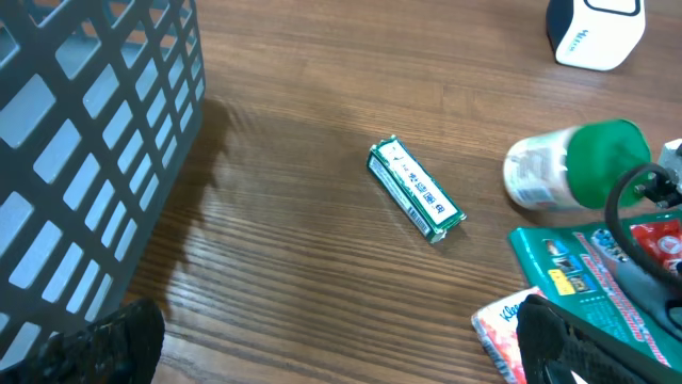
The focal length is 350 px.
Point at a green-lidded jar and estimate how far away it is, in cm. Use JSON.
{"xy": [567, 164], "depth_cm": 25.7}
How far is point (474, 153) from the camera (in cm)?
35.6
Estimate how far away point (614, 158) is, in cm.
24.4
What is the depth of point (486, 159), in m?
0.353
